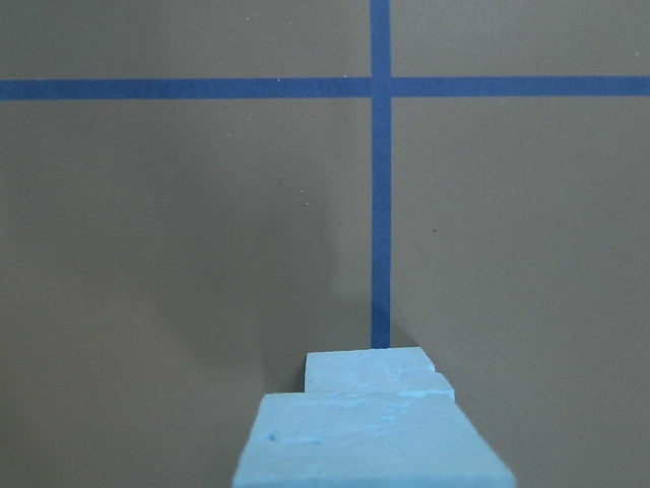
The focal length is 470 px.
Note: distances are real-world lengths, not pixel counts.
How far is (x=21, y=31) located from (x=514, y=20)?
246mm

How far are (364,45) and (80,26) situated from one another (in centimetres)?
14.1

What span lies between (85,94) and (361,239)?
6.15 inches

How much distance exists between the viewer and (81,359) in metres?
0.244

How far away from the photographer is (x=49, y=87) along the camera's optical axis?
23.5 cm

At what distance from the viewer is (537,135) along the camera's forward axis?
0.240m

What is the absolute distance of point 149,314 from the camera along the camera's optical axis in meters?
0.243

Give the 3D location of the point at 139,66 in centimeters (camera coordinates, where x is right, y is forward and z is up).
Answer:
(-9.2, 23.5, 8.9)

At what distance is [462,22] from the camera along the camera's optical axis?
23.6 centimetres

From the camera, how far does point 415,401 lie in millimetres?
160

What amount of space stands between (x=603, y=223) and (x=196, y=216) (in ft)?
0.688

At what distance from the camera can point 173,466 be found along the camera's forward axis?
0.814ft

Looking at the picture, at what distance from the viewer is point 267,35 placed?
235mm

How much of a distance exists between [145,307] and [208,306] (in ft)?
0.106

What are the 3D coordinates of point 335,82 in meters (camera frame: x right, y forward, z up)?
(0.005, 0.237, 0.082)

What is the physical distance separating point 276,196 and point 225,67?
69 mm

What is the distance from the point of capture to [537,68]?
9.36 inches

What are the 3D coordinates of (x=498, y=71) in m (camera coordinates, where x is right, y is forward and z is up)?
(0.087, 0.238, 0.088)
